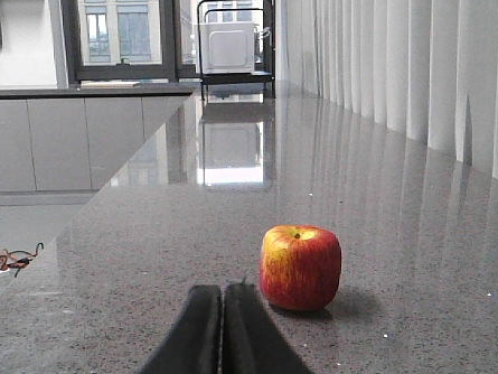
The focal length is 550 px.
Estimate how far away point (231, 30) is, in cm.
264.8
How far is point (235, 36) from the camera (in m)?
2.647
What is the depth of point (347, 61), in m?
2.004
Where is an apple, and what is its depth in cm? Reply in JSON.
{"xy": [299, 267], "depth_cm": 44.2}
